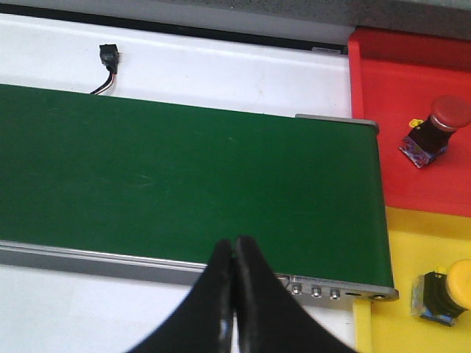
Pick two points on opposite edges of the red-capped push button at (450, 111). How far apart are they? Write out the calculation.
True span ≈ 3.6 cm
Opposite edges: (450, 95), (450, 131)
Span in pixels = 131 - 95 = 36 px
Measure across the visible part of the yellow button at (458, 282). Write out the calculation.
True span ≈ 3.1 cm
Opposite edges: (458, 261), (458, 304)
Span in pixels = 304 - 261 = 43 px
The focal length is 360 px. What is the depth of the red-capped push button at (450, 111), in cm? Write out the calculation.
Distance = focal length · true span / span in pixels = 360 · 3.6 / 36 = 36.0 cm
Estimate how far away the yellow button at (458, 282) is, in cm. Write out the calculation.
Distance = focal length · true span / span in pixels = 360 · 3.1 / 43 = 26.0 cm
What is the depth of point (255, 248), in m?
0.104
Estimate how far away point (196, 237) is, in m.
0.280
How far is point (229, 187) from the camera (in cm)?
30.3
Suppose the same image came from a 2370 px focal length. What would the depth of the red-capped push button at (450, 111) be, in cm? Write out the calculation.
Distance = focal length · true span / span in pixels = 2370 · 3.6 / 36 = 237.0 cm
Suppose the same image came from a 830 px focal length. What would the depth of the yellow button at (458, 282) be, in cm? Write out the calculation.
Distance = focal length · true span / span in pixels = 830 · 3.1 / 43 = 59.8 cm
